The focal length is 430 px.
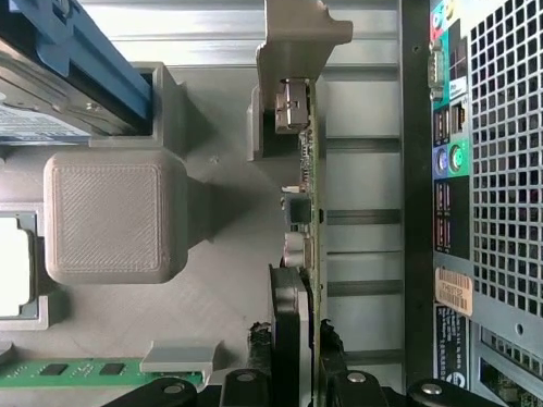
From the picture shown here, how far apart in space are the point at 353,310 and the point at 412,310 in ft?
0.108

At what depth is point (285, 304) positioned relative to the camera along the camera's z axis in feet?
0.451

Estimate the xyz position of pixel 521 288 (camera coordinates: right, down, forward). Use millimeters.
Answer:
(89, 30, 150)

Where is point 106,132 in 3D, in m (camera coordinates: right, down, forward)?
(-0.073, -0.031, 0.189)

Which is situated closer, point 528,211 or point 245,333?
point 528,211

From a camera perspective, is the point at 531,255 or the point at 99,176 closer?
the point at 99,176

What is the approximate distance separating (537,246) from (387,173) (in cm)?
10.7

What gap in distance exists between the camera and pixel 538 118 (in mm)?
140

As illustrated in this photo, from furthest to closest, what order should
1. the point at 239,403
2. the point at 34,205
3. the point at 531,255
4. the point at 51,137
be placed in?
the point at 34,205 → the point at 51,137 → the point at 531,255 → the point at 239,403

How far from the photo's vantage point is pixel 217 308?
23.4 centimetres

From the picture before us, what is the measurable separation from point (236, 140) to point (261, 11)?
7.4 cm

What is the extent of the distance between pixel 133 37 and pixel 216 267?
0.134 m

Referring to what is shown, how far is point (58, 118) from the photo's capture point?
0.157 metres

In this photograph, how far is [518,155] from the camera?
0.151m

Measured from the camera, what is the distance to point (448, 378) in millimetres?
222

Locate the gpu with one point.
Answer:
[305, 182]

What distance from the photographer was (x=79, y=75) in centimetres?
12.3

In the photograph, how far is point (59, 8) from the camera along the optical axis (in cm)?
10.5
